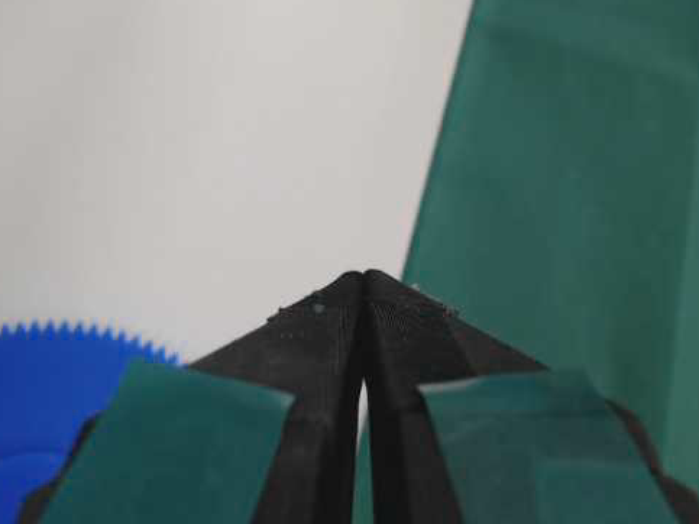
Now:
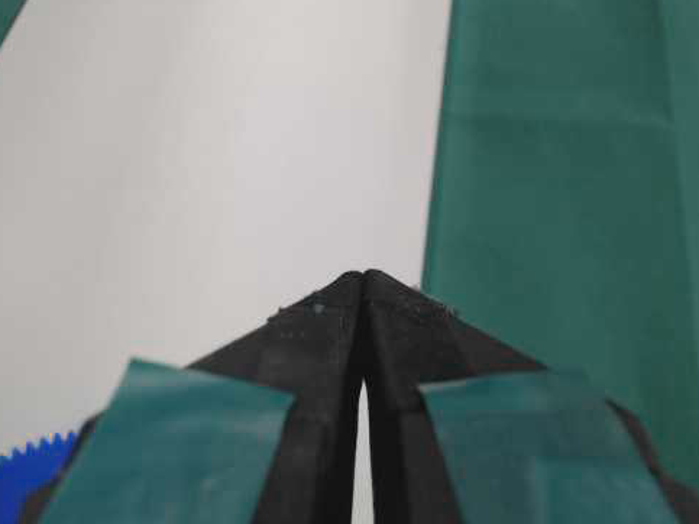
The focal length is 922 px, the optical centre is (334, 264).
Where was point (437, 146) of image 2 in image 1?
[456, 56]
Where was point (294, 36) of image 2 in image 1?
out of view
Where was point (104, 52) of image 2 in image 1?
out of view
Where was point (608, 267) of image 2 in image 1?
[605, 218]
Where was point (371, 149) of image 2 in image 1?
[388, 49]
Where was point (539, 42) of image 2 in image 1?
out of view
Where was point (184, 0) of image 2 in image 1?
out of view
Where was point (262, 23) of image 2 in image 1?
out of view
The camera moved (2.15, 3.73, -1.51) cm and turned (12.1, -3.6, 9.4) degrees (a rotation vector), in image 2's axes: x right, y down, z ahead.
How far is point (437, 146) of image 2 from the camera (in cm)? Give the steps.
Match in image 1: (456, 56)
Lens distortion: small
Corrected for the turn = (456, 56) rotated by (-12.1, 3.6, -9.4) degrees = (492, 231)
Disparity in y = 231 - 146 = 85 px
Pixels from centre = 231 - 264 = -33 px
Depth = (focal length · move down - pixels from centre · move ahead) / disparity = (922 · 3.73 - (-33) · (-1.51)) / 85 = (3439.06 - 49.83) / 85 = 3389.23 / 85 = 39.9 cm
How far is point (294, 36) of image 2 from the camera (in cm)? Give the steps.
Match in image 1: out of view, so can't triangulate
Estimated depth ≈ 43.5 cm
